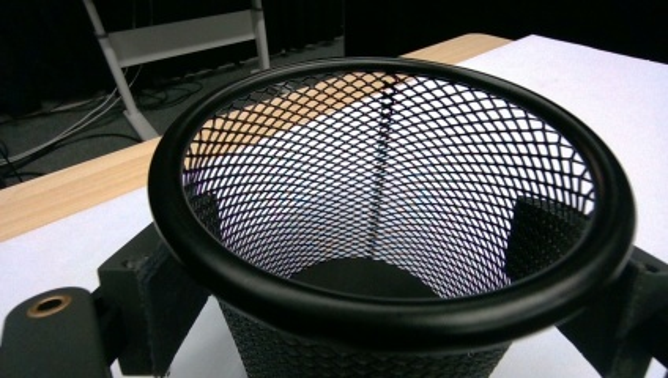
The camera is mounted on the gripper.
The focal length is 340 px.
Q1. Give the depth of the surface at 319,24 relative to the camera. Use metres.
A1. Approximately 2.435 m.

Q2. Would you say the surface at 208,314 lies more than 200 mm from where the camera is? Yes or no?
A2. No.

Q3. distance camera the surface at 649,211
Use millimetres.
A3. Approximately 196 mm.

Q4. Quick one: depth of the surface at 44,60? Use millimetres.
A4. Approximately 1674 mm.

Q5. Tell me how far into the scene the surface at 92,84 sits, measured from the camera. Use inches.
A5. Approximately 71.8 in.

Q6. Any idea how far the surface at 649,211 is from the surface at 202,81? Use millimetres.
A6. Approximately 2241 mm.

